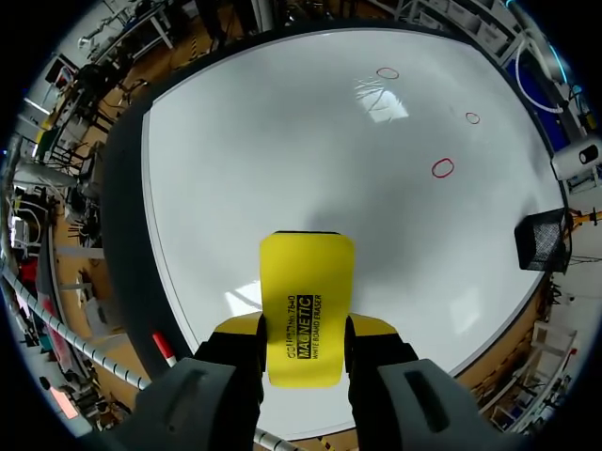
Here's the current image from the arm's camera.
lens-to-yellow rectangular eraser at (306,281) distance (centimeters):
10
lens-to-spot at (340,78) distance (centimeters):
20
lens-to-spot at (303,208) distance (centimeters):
19
